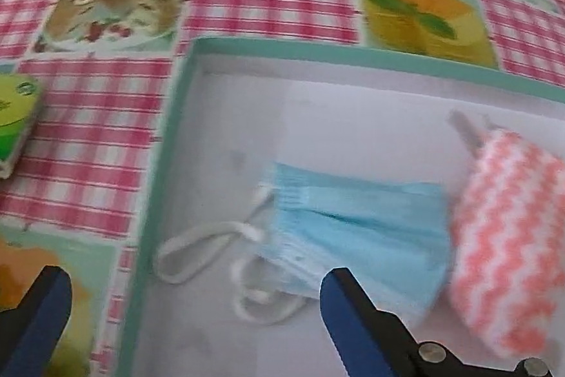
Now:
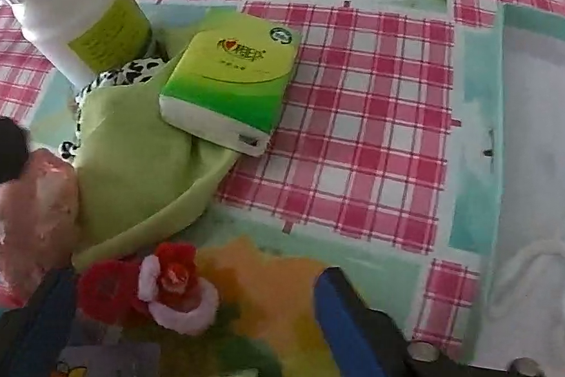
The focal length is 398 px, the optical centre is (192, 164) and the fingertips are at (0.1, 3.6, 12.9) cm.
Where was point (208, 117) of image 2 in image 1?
out of view
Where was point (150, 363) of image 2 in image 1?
out of view
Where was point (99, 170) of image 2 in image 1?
out of view
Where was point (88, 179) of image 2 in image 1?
out of view
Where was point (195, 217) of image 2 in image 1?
out of view
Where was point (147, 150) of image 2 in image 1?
out of view
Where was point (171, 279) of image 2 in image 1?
out of view
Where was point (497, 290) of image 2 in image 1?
[157, 261]
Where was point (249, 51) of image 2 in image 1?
out of view
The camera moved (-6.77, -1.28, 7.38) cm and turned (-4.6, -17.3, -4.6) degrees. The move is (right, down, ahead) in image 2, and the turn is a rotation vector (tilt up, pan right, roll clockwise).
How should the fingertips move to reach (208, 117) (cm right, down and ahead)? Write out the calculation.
Same point in image 1: out of view, so can't triangulate
Depth by eye ≈ 15.8 cm
Right of the camera = (x − centre x) × depth ÷ focal length = (208 − 192) × 15.8 ÷ 398 = 0.6 cm
Down from the camera = (y − centre y) × depth ÷ focal length = (117 − 164) × 15.8 ÷ 398 = -1.9 cm
From the fingertips = (right, down, depth) − fingertips = (0.6, -1.9, 15.8) − (0.1, 3.6, 12.9) = (0.5, -5.5, 2.9) cm
Would closing now pinch that exact spot? no
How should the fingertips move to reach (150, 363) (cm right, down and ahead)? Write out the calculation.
Same point in image 1: out of view, so can't triangulate
Depth by eye ≈ 14.8 cm
Right of the camera ≈ -1.7 cm
Down from the camera ≈ 8.2 cm
From the fingertips = (right, down, depth) − fingertips = (-1.7, 8.2, 14.8) − (0.1, 3.6, 12.9) = (-1.8, 4.6, 1.9) cm
Would closing now pinch that exact spot? no
